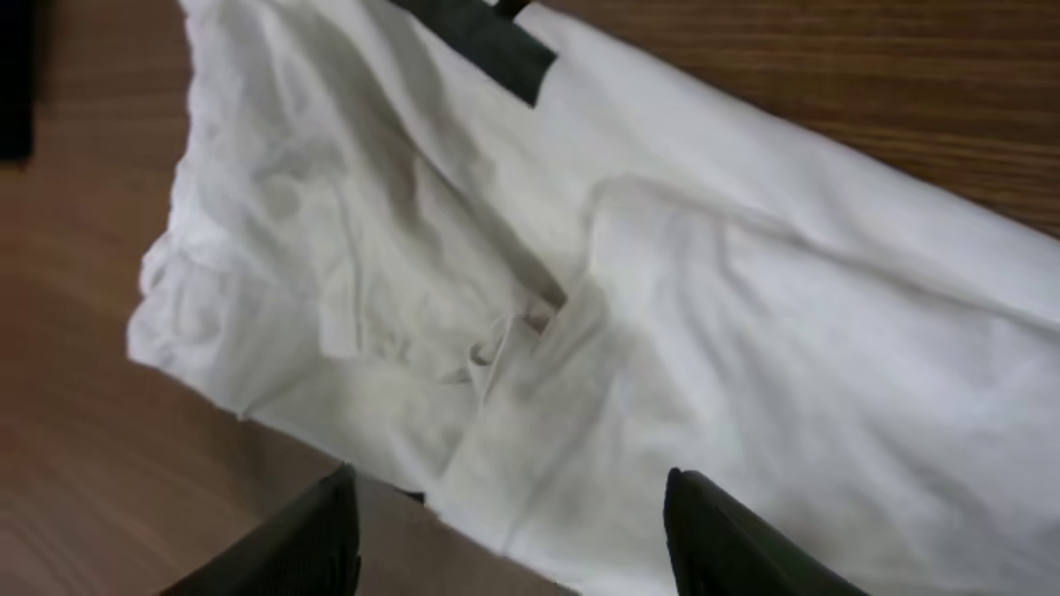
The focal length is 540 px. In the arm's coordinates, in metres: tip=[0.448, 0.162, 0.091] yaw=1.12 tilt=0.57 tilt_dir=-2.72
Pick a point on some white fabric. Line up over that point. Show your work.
White fabric: pixel (713, 331)
Going straight down, the gripper lands at: (652, 380)
Offset right in the picture ≈ 0.018 m
Offset up in the picture ≈ 0.018 m
Picture right, in the arm's axes = (cos(yaw), sin(yaw)) = (cos(1.12), sin(1.12)) = (0.436, 0.900)
Picture up, in the arm's axes = (-sin(yaw), cos(yaw)) = (-0.900, 0.436)
Move = offset right * picture right + offset up * picture up = 0.018 * (0.436, 0.900) + 0.018 * (-0.900, 0.436) = (-0.008, 0.024) m
New position = tip + move = (0.448, 0.162) + (-0.008, 0.024) = (0.440, 0.186) m
Length of the move = sqrt((-0.008)^2 + 0.024^2) = 0.025 m
Lined up already (within 0.02 m)? 0.025 >= 0.02, so no
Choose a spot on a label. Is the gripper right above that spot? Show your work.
Label: pixel (481, 42)
Going straight down, the gripper lands at: (652, 380)
Offset right in the picture ≈ -0.066 m
Offset up in the picture ≈ 0.122 m
Picture right, in the arm's axes = (cos(yaw), sin(yaw)) = (cos(1.12), sin(1.12)) = (0.436, 0.900)
Picture up, in the arm's axes = (-sin(yaw), cos(yaw)) = (-0.900, 0.436)
Move = offset right * picture right + offset up * picture up = -0.066 * (0.436, 0.900) + 0.122 * (-0.900, 0.436) = (-0.139, -0.006) m
New position = tip + move = (0.448, 0.162) + (-0.139, -0.006) = (0.309, 0.156) m
Length of the move = sqrt((-0.139)^2 + (-0.006)^2) = 0.139 m
Lined up (within 0.02 m)? 0.139 >= 0.02, so no
